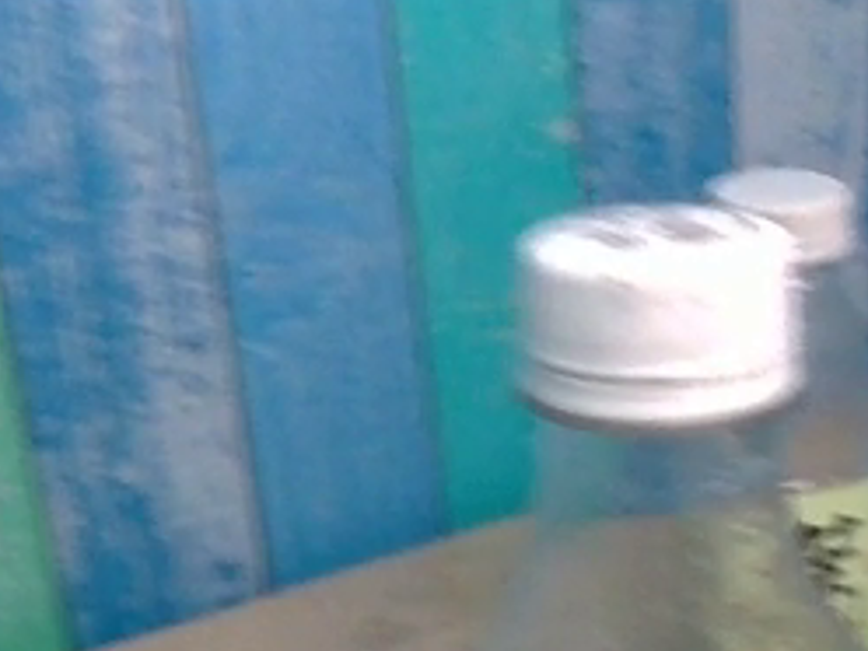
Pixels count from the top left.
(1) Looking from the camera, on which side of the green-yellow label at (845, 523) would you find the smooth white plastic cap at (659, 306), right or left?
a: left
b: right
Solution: a
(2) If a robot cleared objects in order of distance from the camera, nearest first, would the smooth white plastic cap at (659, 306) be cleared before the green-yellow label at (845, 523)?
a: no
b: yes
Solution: b
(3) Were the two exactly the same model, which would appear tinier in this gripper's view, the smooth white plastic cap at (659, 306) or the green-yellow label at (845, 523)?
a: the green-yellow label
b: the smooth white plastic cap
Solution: a
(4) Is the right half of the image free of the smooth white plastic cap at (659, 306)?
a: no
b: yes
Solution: a
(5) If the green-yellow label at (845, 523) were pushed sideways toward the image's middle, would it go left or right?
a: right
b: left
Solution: b
